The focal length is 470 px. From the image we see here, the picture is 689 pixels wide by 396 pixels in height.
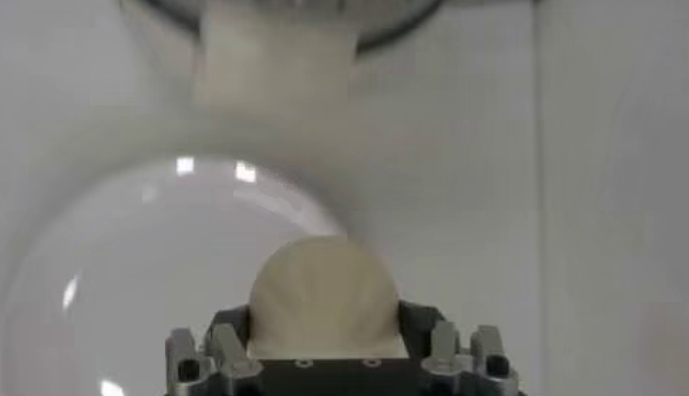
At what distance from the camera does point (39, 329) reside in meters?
0.362

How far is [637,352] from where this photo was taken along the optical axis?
0.421 m

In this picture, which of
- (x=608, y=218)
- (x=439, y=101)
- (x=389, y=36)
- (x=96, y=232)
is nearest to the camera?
(x=389, y=36)

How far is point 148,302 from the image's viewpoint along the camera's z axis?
0.394 meters

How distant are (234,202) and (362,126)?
149 millimetres

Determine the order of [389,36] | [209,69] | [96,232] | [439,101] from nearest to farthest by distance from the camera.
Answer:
[209,69] < [389,36] < [96,232] < [439,101]

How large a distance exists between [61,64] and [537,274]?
1.667 ft

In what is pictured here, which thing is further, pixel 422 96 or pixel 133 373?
pixel 422 96

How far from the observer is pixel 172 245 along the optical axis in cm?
40.3

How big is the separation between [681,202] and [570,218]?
112mm

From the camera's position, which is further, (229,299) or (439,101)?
(439,101)

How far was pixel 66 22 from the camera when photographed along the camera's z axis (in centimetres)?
40.0

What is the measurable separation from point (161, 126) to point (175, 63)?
0.198 feet

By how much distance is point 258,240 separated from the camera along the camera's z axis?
1.391ft

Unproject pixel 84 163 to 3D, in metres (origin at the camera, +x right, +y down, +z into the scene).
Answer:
(-0.228, -0.031, 0.394)

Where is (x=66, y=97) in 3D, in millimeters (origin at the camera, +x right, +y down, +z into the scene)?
(-246, -89, 395)

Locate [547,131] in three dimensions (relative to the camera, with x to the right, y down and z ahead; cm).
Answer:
(21.5, -7.0, 52.0)

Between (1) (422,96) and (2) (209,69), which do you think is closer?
(2) (209,69)

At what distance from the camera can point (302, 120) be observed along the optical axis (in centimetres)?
45.4

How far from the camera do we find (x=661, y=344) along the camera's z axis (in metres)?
0.400

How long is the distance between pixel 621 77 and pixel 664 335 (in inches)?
8.72

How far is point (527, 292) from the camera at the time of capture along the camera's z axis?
506 mm
